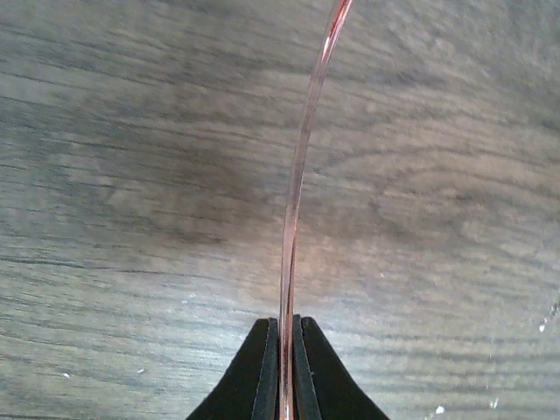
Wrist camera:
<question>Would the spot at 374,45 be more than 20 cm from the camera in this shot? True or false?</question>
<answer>false</answer>
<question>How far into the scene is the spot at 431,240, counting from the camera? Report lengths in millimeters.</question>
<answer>145 mm, roughly.</answer>
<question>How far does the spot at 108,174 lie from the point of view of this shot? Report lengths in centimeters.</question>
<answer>The depth is 11.0 cm.</answer>
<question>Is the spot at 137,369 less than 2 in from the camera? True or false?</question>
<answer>false</answer>
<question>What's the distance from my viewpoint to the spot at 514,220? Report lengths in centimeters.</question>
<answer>Estimated at 15.4 cm.</answer>
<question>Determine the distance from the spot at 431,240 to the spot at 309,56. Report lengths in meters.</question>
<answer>0.090 m</answer>
